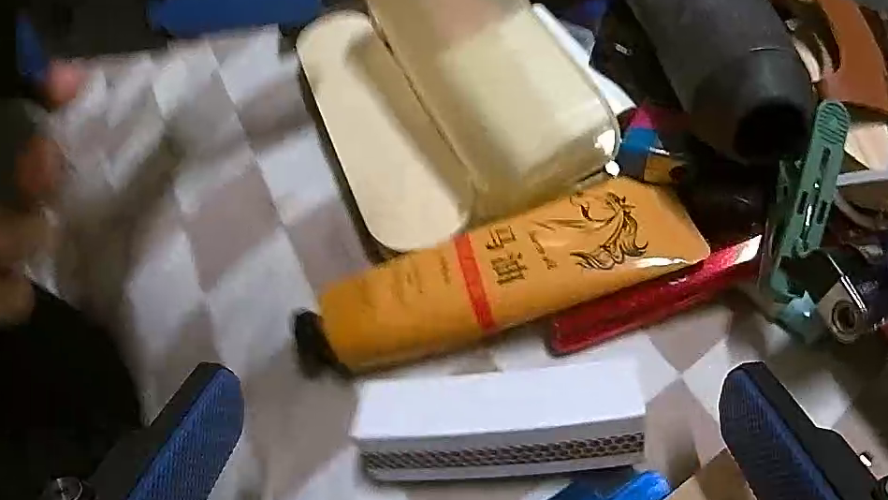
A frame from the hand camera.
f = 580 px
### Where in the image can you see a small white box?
(x=499, y=425)

